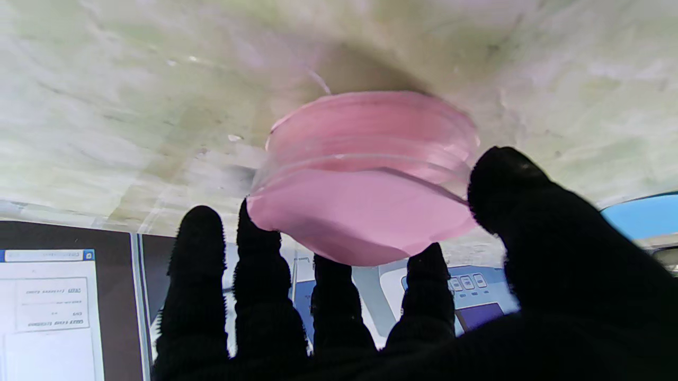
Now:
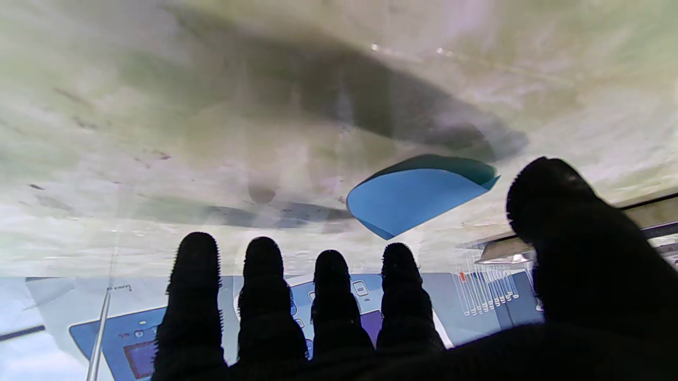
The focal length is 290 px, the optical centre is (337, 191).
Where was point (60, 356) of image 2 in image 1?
hidden
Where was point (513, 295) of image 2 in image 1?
hidden
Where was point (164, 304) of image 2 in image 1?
hidden
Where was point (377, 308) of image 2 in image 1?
[495, 301]
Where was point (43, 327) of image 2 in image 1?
hidden
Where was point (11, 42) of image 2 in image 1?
[582, 134]
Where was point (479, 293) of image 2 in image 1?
hidden
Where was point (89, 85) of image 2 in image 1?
[578, 149]
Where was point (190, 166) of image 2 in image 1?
hidden
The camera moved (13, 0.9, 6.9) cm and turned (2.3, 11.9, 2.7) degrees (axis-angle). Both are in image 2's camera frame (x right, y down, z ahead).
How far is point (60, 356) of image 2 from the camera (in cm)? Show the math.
In image 1: hidden, so can't triangulate
Depth ≈ 31.1 cm
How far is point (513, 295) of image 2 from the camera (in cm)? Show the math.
In image 1: hidden, so can't triangulate
Depth ≈ 94.5 cm
